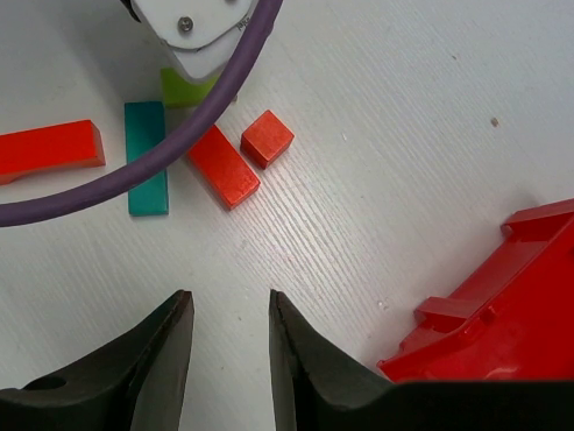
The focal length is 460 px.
Q: How much does the wrist need to advance for the fingertips to be even with the teal bar near (144,117), in centimeters?
A: 18.0
Q: Depth of the red block near (7,157) from the viewer, in centimeters?
A: 28.6
Q: Does the direction the gripper faces take it within 3 cm of the small red cube near (266,139)?
A: No
Q: How far are the pincers' tips from the red plastic bin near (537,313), in centimeters?
A: 27.5
Q: What is the depth gap between the gripper fingertips and the small red cube near (266,139), along the approach direction only, in centimeters?
A: 16.1
Q: Need the left-right offset of the red block near (7,157) wrt the fingertips. Measure in centimeters. Use signs: + is right.
A: -14.8
